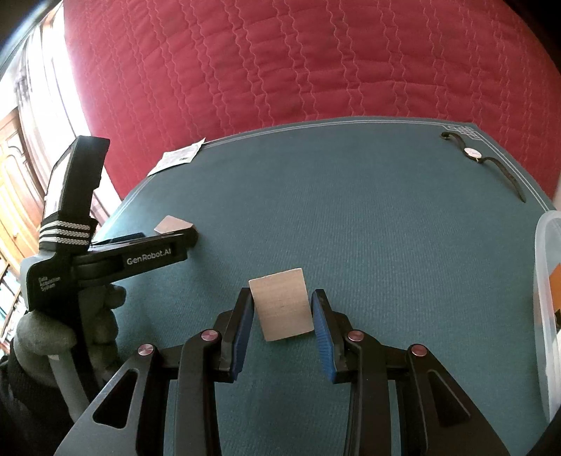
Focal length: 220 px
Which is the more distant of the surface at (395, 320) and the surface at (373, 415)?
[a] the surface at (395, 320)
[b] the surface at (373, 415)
[a] the surface at (395, 320)
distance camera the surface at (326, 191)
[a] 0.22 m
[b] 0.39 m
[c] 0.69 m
[a] 0.22 m
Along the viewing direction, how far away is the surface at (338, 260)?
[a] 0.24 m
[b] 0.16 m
[b] 0.16 m
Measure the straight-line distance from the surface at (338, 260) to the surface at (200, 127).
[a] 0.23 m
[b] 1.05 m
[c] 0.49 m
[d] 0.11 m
[c] 0.49 m
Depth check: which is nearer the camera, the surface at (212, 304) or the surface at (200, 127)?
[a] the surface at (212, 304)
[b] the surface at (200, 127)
[a] the surface at (212, 304)
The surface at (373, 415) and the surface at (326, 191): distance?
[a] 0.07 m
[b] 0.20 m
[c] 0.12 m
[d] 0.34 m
[b] 0.20 m
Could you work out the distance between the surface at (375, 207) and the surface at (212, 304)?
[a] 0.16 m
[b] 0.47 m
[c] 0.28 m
[a] 0.16 m
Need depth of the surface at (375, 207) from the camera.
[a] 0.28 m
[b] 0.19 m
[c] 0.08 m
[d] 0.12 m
[b] 0.19 m
